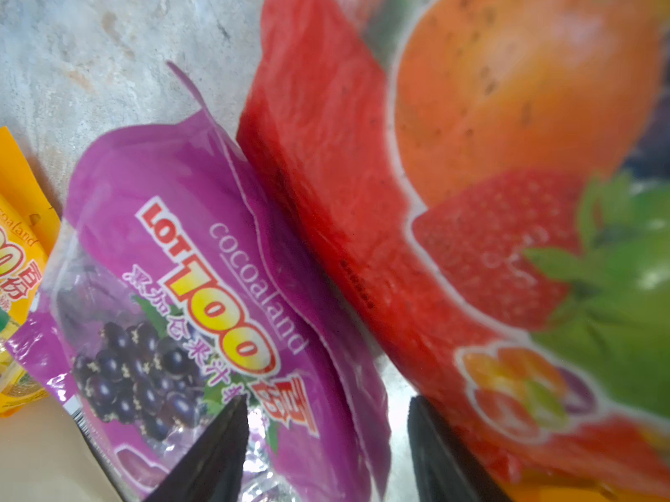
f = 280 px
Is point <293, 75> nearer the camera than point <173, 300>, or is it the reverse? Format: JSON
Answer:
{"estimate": "point <293, 75>"}
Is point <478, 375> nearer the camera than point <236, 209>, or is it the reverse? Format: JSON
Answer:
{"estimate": "point <478, 375>"}
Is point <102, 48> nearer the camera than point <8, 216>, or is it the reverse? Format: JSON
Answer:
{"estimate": "point <102, 48>"}
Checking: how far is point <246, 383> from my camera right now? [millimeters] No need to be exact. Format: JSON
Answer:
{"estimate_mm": 94}
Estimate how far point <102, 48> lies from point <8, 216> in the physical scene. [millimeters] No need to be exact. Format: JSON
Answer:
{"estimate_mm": 127}
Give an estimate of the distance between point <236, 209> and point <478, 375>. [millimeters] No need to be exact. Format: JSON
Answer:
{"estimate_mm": 74}
